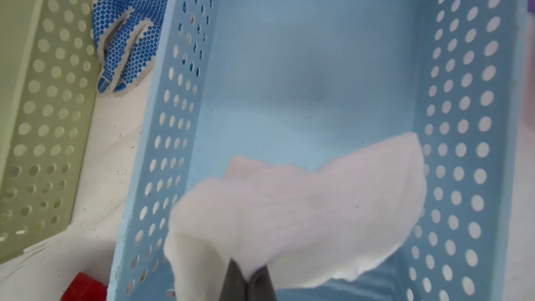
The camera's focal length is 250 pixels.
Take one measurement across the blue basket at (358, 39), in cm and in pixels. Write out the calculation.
Real size ≈ 21.2 cm
Opposite edges: (144, 120), (514, 144)
Apparent size = sqrt((514 - 144)^2 + (144 - 120)^2) = 371 px
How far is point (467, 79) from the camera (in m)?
0.168
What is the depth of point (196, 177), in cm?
22.9
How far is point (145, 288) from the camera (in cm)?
17.8
